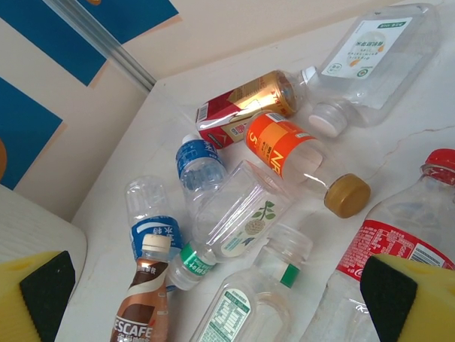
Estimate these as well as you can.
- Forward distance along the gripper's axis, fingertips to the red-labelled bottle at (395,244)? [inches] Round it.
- Around 3 inches forward.
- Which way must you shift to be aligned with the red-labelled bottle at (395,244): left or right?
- I'm going with right.
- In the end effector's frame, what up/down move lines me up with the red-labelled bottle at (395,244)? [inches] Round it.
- The gripper should go 3 inches down.
